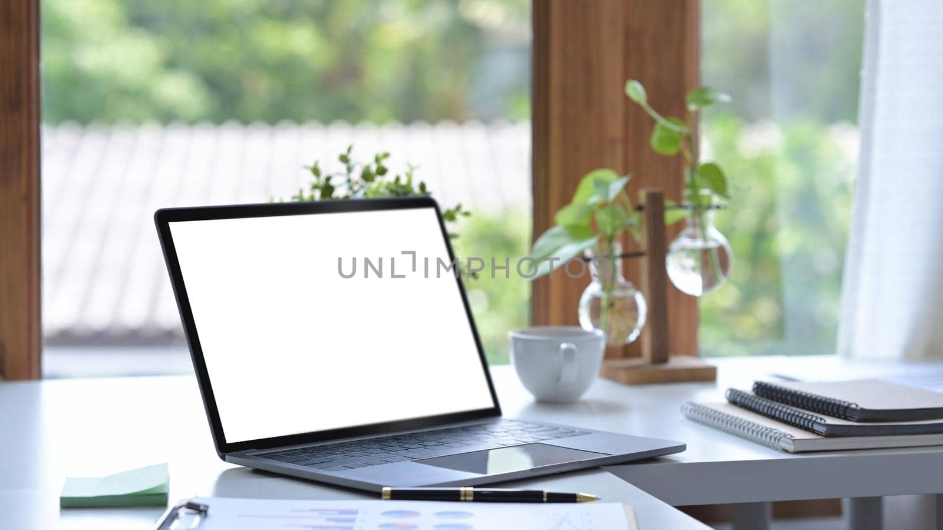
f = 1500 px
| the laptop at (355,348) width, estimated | 10 inches |
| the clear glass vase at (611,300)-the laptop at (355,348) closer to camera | the laptop |
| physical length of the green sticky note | 3 inches |
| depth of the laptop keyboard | 45 inches |
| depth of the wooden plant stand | 59 inches |
